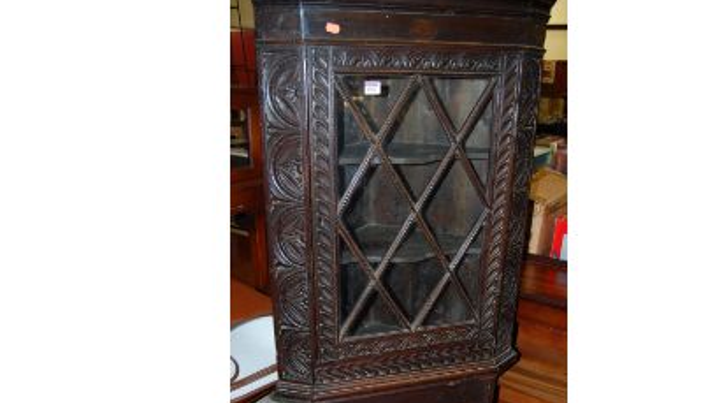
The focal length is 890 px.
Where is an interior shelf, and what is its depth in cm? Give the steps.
Location: (406, 153)
Endpoints: (339, 155), (489, 152)
Size in the image = √((489 - 339)² + (155 - 152)²) = 150 px
Physical size ≈ 42.5 cm
Distance = focal length × physical size / size in the image = 890 × 42.5 / 150 = 252.2 cm
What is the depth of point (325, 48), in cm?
225.0
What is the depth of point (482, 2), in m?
2.310
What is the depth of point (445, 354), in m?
2.718
